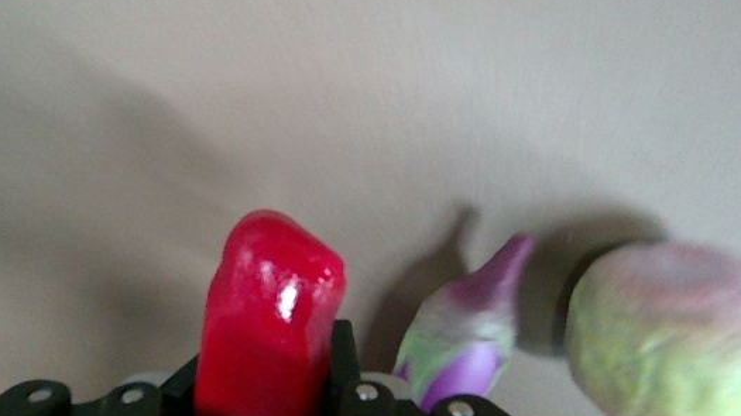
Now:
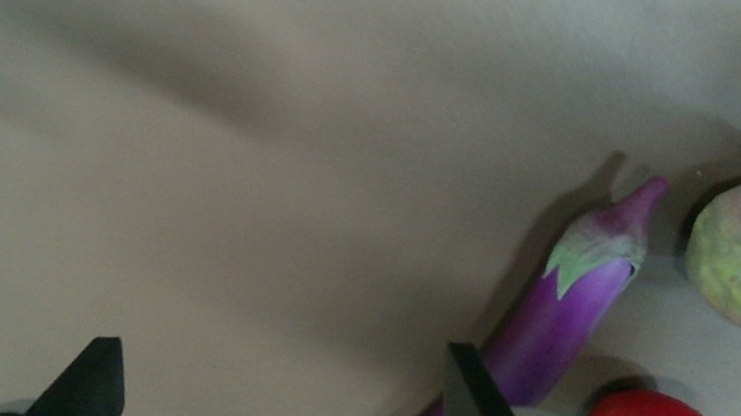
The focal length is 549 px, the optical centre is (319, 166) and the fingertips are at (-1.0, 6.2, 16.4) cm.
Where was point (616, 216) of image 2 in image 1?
[475, 288]
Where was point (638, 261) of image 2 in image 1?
[507, 345]
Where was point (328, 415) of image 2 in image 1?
out of view
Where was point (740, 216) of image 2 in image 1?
[618, 285]
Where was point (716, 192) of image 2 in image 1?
[591, 259]
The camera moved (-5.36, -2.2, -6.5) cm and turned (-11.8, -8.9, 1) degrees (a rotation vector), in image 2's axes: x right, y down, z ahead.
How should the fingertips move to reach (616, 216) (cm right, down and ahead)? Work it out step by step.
Same point in image 1: (475, 288)
Lens distortion: small
With the camera's turn undone = (475, 288) rotated by (11.8, 8.9, -1) degrees = (569, 173)
Shift in x = 569 - 616 = -47 px
Pixels from centre = 569 - 319 = 250 px
Depth = (focal length * move right - pixels from centre * move ahead) / shift = (549 * (-5.36) - 250 * (-6.5)) / (-47) = (-2942.64 - (-1625)) / (-47) = -1317.64 / (-47) = 28.0 cm
Right of the camera = (x - centre x) * depth / focal length = (616 - 319) * 28.0 / 549 = 15.1 cm
Down from the camera = (y - centre y) * depth / focal length = (216 - 166) * 28.0 / 549 = 2.6 cm
Offset = (right, down, depth) - fingertips = (15.1, 2.6, 28.0) - (-1.0, 6.2, 16.4) = (16.1, -3.6, 11.6) cm
Between the fingers? no
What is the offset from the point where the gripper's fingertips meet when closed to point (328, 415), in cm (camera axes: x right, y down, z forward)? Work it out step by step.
Same point in image 1: out of view, so can't triangulate
Estimated depth ≈ 36.5 cm
Right of the camera = (x - centre x) * depth / focal length = (328 - 319) * 36.5 / 549 = 0.6 cm
Down from the camera = (y - centre y) * depth / focal length = (415 - 166) * 36.5 / 549 = 16.6 cm
Offset = (right, down, depth) - fingertips = (0.6, 16.6, 36.5) - (-1.0, 6.2, 16.4) = (1.6, 10.4, 20.1) cm
Between the fingers? no
